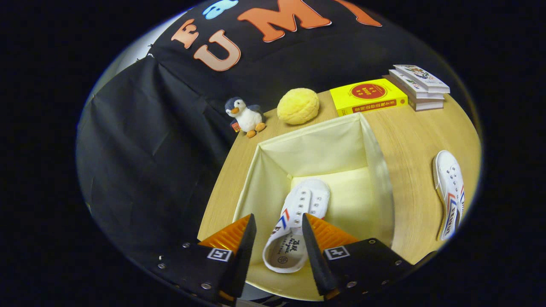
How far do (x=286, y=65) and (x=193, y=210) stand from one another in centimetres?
125.6

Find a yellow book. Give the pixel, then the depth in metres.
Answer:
(367,97), 0.354 metres

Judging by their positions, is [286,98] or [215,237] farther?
[286,98]

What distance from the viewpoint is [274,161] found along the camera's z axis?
305mm

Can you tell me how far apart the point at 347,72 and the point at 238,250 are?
2.702 ft

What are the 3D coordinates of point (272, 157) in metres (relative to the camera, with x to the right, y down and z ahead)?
(-0.009, -0.005, 0.291)

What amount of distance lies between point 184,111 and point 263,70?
2.217 feet

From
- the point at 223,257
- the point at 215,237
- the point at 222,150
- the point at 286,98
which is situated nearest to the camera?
the point at 223,257

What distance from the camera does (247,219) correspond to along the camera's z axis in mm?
133

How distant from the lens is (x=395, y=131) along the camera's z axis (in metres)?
0.271

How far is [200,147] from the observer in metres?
0.992

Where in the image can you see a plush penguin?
(245,116)

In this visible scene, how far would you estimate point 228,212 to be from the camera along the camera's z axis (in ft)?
1.359

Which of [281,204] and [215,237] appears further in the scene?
[281,204]

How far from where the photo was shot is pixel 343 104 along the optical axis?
399 millimetres

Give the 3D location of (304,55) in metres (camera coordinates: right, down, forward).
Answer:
(0.138, -0.595, 0.502)

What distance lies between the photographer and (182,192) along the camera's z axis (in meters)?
0.816

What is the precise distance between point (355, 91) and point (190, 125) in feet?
3.583

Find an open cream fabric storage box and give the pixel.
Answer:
(375, 157)

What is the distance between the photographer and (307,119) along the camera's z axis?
48.3cm

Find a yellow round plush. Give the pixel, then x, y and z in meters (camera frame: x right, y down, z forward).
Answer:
[297,106], at (0.071, -0.207, 0.444)
